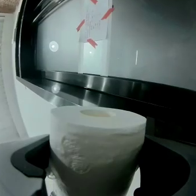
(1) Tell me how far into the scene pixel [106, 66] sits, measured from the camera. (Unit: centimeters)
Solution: 48.8 centimeters
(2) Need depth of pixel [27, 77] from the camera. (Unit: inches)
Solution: 43.5 inches
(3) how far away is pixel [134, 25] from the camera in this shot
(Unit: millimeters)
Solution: 334 millimeters
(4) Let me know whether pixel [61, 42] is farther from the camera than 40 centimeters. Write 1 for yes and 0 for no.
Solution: 1
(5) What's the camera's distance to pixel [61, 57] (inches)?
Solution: 28.2 inches
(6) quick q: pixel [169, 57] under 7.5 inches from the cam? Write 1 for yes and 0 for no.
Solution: 0
